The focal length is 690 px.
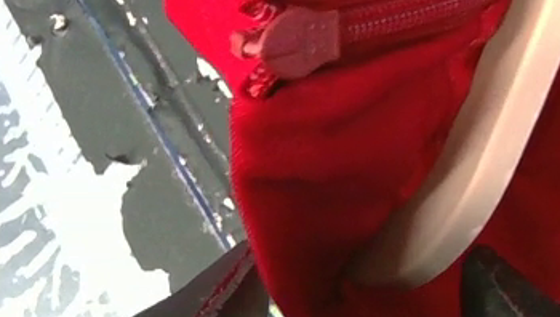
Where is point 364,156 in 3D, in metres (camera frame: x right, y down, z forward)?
(0.014, 0.000, 0.112)

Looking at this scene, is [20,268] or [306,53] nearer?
[306,53]

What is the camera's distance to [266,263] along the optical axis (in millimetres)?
116

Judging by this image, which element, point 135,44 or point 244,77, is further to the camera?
point 135,44

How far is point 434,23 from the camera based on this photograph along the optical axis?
10.4 centimetres

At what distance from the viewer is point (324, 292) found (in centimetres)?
12.9

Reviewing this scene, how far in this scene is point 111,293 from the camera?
0.31 m

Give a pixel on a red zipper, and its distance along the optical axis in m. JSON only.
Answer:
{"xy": [376, 13], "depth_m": 0.099}

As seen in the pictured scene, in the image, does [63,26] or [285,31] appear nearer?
[285,31]

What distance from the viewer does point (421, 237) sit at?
0.402 ft

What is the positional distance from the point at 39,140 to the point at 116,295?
88 millimetres

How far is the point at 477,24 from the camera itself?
110mm

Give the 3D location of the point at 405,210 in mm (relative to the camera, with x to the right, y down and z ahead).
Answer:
(23, 10, 126)

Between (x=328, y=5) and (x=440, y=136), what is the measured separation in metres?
0.04

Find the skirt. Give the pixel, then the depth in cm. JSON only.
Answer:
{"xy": [346, 151], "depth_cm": 10.9}

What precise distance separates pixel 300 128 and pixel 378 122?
1.4 cm

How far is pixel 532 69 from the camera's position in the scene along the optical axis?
10.7 cm

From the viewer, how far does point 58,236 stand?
0.33 metres
